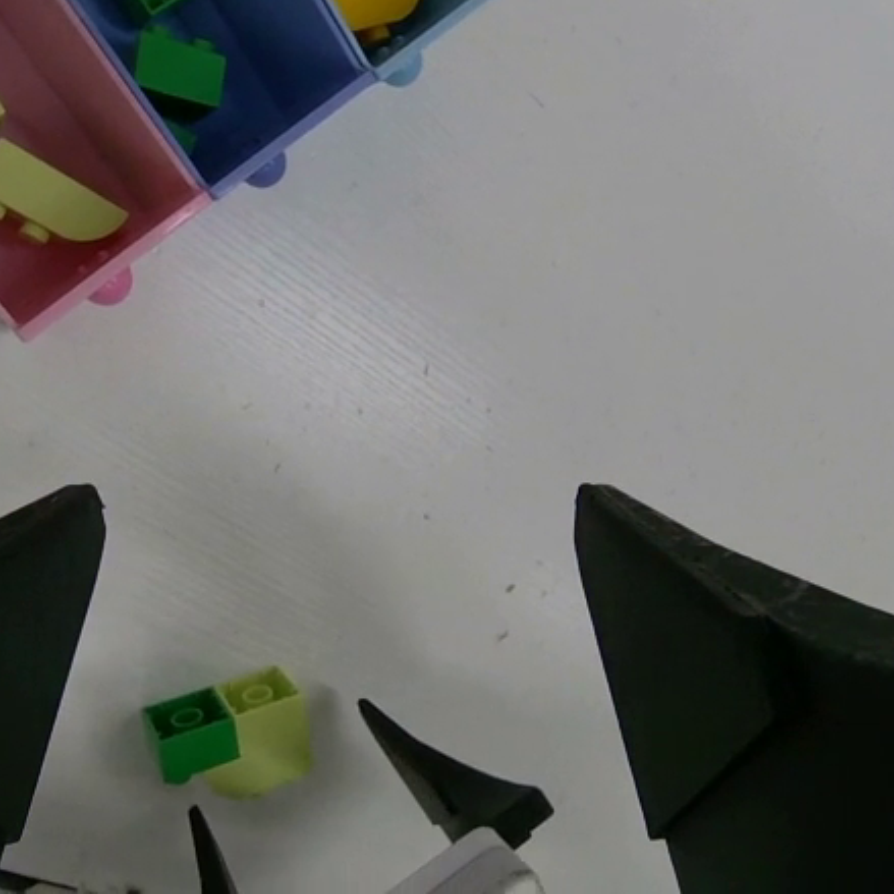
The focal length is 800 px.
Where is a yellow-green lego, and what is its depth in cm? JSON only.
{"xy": [265, 701], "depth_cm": 34.0}
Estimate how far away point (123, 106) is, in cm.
25.1
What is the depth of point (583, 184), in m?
0.419
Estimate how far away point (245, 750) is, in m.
0.333
